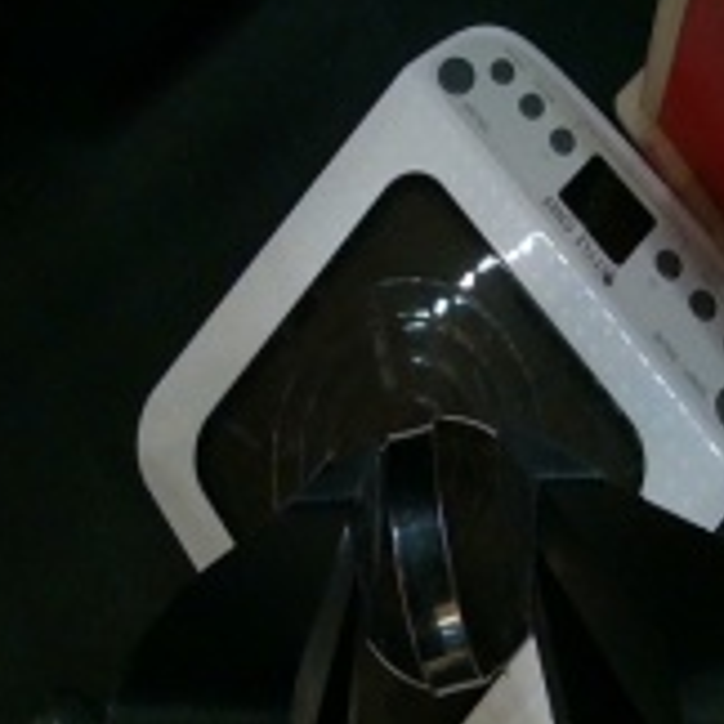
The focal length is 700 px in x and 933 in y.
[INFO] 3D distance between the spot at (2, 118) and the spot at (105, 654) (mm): 243
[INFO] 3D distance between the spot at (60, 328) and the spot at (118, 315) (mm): 34
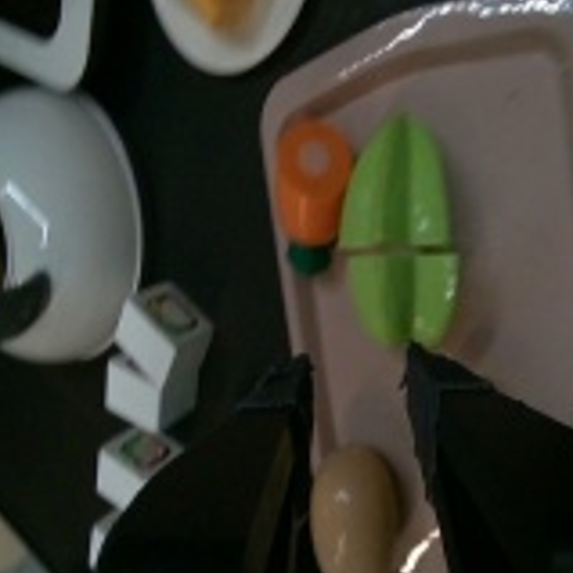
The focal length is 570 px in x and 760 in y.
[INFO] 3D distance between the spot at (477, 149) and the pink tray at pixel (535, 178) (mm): 27
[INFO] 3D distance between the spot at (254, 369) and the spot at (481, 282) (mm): 135
